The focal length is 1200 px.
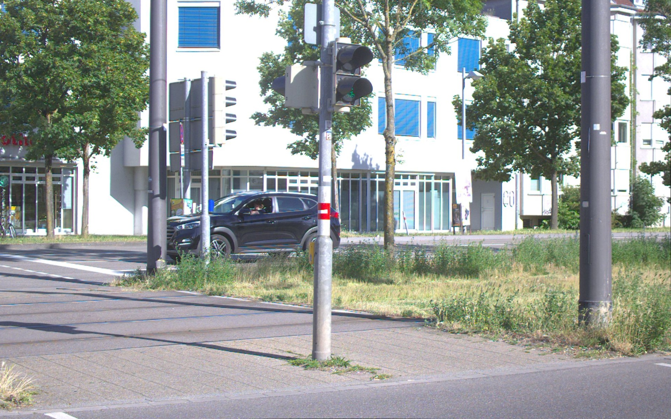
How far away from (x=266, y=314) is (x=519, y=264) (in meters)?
8.47

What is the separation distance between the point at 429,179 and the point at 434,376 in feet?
157

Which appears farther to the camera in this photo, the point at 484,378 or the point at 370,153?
the point at 370,153

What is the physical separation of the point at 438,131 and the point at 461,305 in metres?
42.4

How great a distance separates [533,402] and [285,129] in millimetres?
42717

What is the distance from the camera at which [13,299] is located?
55.8ft

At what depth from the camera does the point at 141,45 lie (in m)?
44.3

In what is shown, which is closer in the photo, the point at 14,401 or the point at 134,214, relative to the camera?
the point at 14,401

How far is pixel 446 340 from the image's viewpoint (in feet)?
40.6

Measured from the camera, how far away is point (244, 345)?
11.7m

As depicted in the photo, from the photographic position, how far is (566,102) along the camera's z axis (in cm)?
4511

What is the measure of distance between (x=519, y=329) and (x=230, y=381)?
14.0 feet

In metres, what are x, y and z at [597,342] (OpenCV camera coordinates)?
(2.60, 1.34, 11.78)

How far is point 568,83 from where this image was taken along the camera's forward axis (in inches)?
1800

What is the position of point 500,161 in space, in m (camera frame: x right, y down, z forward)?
(6.81, -1.78, 48.78)

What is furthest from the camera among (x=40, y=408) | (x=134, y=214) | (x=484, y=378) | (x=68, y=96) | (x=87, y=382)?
(x=134, y=214)

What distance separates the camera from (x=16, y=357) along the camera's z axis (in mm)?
10714

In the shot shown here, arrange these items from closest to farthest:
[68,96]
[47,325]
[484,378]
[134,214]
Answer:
[484,378] → [47,325] → [68,96] → [134,214]

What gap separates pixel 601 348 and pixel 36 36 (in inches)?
1025

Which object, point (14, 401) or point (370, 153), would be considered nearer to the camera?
point (14, 401)

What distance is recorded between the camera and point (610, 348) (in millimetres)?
11639

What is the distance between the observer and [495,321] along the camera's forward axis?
1291 cm

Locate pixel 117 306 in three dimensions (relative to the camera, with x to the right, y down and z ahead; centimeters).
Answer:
(-289, 135, 1603)
